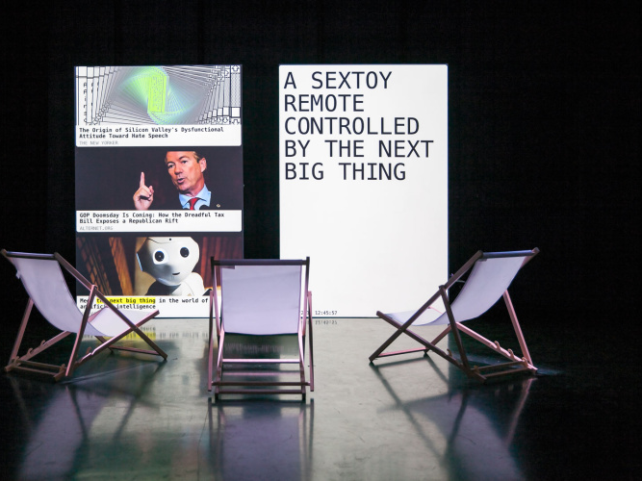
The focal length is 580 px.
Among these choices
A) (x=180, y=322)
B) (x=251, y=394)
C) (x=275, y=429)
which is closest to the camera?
(x=275, y=429)

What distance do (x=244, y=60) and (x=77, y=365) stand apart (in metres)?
3.49

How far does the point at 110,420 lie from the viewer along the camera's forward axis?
2.71 m

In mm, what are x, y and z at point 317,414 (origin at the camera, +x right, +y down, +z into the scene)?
(-19, 855, 2845)

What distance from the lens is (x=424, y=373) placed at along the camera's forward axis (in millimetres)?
3601

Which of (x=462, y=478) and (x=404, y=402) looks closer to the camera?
(x=462, y=478)

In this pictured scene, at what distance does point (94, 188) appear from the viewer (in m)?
5.49

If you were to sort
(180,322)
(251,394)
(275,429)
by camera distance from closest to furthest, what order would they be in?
(275,429) → (251,394) → (180,322)

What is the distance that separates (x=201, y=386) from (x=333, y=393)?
77 centimetres

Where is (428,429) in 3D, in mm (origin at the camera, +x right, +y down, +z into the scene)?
(493, 865, 2662)

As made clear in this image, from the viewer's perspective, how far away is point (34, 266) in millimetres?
3338

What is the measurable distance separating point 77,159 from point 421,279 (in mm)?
3502

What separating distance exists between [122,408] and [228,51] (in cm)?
392

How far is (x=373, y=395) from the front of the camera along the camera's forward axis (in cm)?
315

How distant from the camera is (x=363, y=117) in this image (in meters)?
5.64

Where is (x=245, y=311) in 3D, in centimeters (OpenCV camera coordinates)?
(-43, 41, 332)

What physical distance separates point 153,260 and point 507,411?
3661 millimetres

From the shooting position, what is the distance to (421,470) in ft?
7.29

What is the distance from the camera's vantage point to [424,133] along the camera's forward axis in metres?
5.65

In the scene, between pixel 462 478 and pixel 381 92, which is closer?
pixel 462 478

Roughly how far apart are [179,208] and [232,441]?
3.38m

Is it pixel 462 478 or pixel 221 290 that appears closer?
pixel 462 478

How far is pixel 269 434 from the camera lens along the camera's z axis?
2.56m
